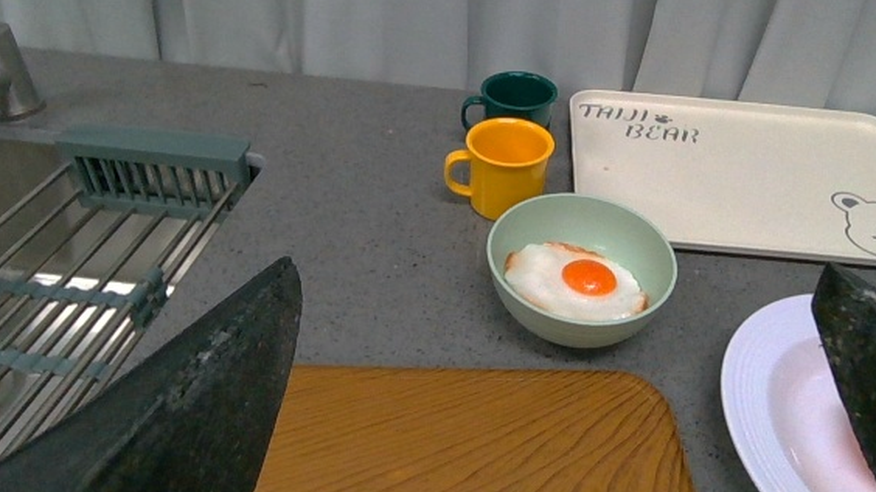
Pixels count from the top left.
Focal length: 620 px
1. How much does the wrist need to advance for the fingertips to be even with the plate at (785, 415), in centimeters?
about 17.7 centimeters
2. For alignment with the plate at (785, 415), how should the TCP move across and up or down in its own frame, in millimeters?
right: 173 millimeters; down: 261 millimeters
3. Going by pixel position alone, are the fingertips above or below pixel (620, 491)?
above
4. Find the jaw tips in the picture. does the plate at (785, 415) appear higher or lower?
lower
